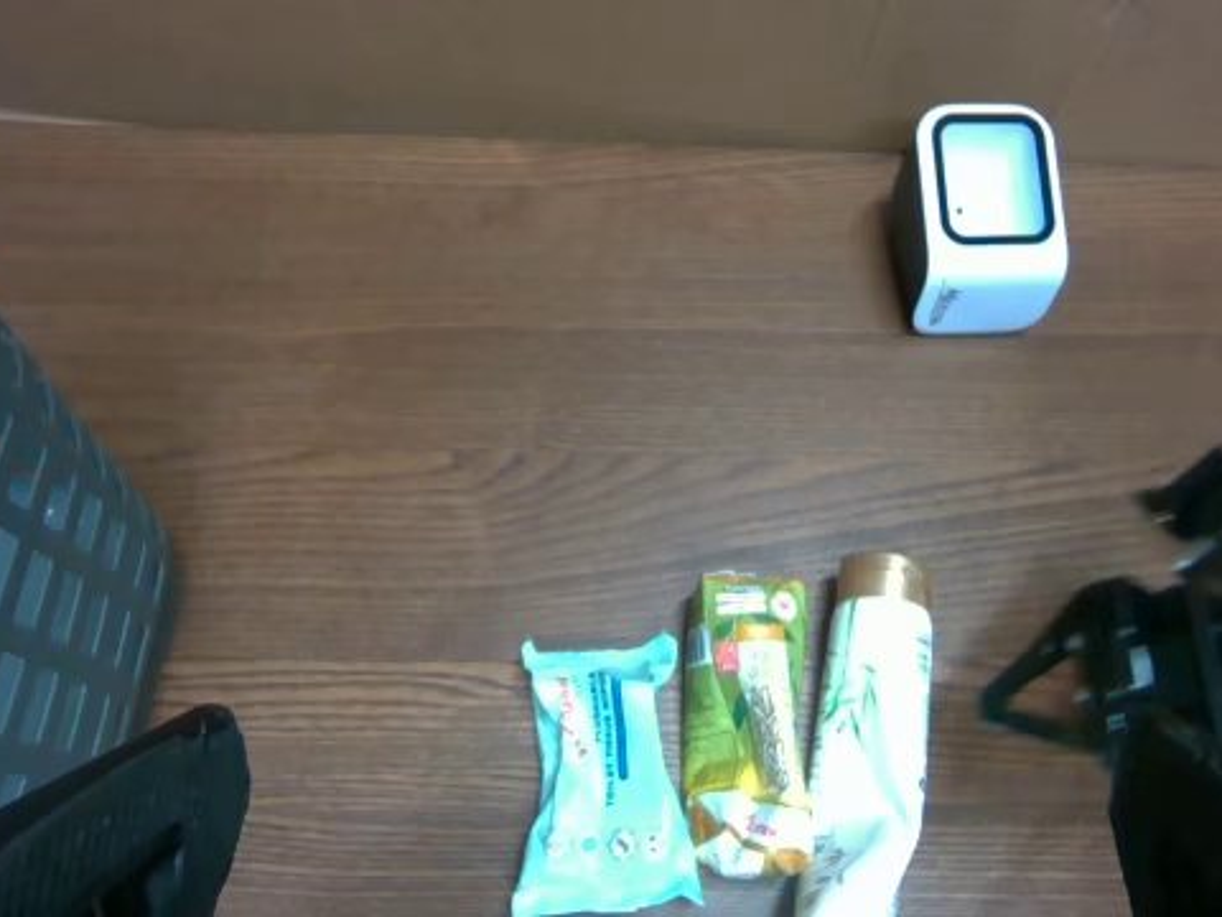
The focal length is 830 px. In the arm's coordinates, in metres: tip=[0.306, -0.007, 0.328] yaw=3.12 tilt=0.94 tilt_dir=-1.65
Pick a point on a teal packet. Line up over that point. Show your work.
Teal packet: at (607, 864)
Spot straight below the gripper: (607, 854)
Error right in the image ≈ 0.000 m
Error up in the image ≈ -0.004 m
Image right, in the arm's axes = (cos(yaw), sin(yaw)) = (cos(3.12), sin(3.12)) = (-1.000, 0.022)
Image up, in the arm's axes = (-sin(yaw), cos(yaw)) = (-0.022, -1.000)
Move = error right × image right + error up × image up = 0.000 × (-1.000, 0.022) + (-0.004) × (-0.022, -1.000) = (0.000, 0.004) m
Goal = tip + move = (0.306, -0.007) + (0.000, 0.004) = (0.306, -0.003) m
Length of the move = √(0.000² + 0.004²) = 0.004 m
Lined up to begin with (within 0.02 m)? 0.004 < 0.02, so yes
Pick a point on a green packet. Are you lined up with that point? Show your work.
Green packet: at (749, 615)
Spot straight below the gripper: (607, 854)
Error right in the image ≈ 0.064 m
Error up in the image ≈ 0.104 m
Image right, in the arm's axes = (cos(yaw), sin(yaw)) = (cos(3.12), sin(3.12)) = (-1.000, 0.022)
Image up, in the arm's axes = (-sin(yaw), cos(yaw)) = (-0.022, -1.000)
Move = error right × image right + error up × image up = 0.064 × (-1.000, 0.022) + 0.104 × (-0.022, -1.000) = (-0.066, -0.103) m
Goal = tip + move = (0.306, -0.007) + (-0.066, -0.103) = (0.240, -0.110) m
Length of the move = √((-0.066)² + (-0.103)²) = 0.122 m
Lined up (within 0.02 m)? 0.122 ≥ 0.02, so no
